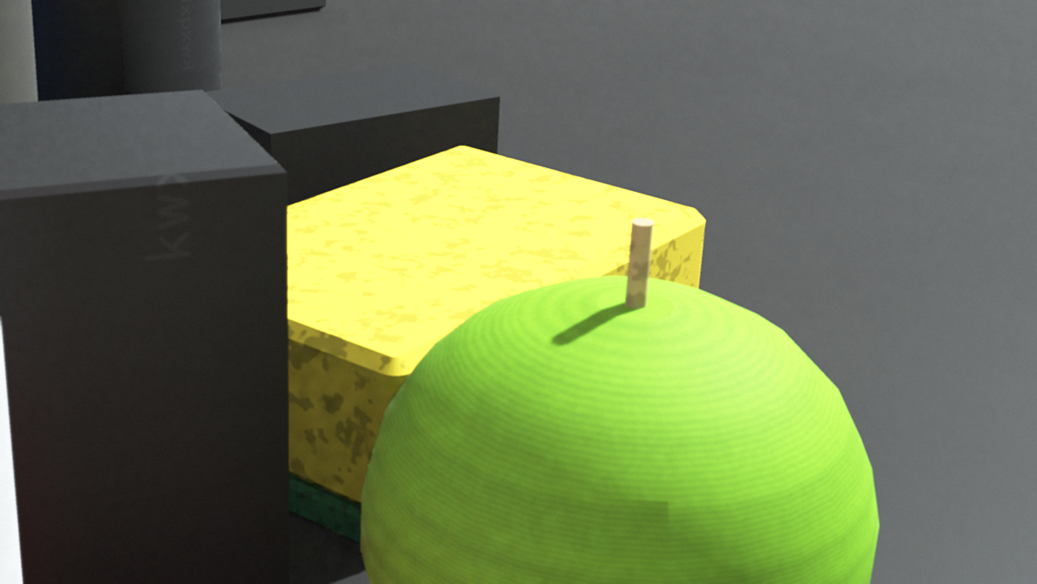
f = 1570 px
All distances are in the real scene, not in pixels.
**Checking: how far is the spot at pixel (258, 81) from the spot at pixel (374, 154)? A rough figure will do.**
150 millimeters

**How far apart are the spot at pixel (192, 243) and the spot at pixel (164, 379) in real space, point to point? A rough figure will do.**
17 millimeters

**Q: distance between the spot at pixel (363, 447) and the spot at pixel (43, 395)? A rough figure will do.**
65 millimeters

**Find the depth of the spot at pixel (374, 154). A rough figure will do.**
336 millimeters

